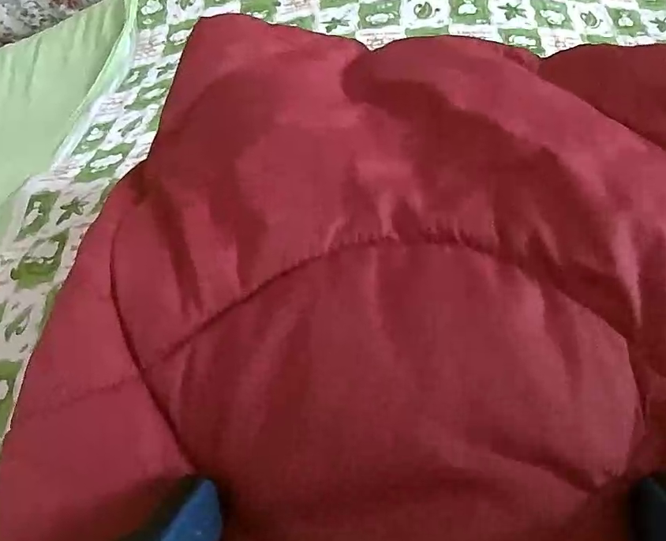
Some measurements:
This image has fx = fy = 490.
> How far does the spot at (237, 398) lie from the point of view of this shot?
Depth: 10 cm.
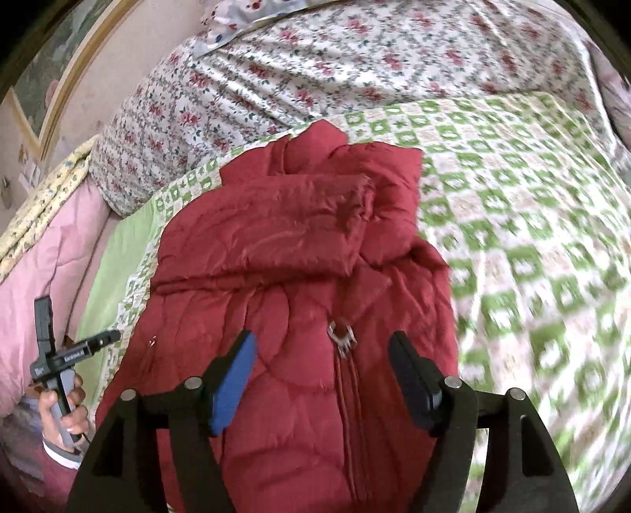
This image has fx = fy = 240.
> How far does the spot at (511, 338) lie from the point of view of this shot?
Depth: 15 cm.
